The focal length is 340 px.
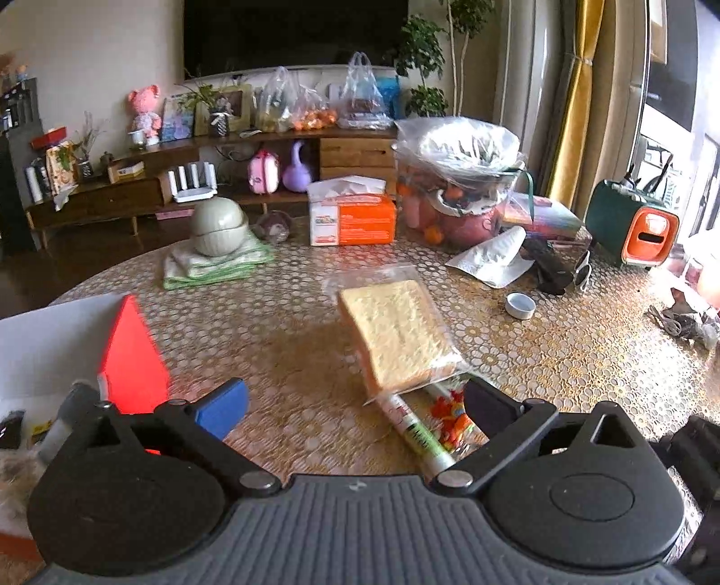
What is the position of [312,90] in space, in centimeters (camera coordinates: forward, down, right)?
(141.5, -102.7, -21.8)

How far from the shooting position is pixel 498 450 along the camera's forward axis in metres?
0.069

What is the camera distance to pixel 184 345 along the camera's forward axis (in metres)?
0.339

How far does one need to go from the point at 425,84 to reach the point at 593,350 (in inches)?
63.66

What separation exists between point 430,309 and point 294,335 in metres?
0.148

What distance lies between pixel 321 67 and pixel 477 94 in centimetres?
81.7

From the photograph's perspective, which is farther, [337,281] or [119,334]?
[337,281]

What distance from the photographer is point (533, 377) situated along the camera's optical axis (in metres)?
0.315

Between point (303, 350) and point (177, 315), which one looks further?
point (177, 315)

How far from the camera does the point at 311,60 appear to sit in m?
1.383

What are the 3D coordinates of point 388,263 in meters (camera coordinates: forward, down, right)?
(0.486, -0.053, 0.045)

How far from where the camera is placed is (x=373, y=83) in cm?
143.3

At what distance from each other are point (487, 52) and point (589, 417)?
1888 mm

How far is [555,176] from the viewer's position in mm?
1337

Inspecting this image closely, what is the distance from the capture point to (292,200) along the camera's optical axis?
158.7 cm

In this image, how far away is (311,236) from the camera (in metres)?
0.500

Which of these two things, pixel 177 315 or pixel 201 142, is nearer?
pixel 177 315
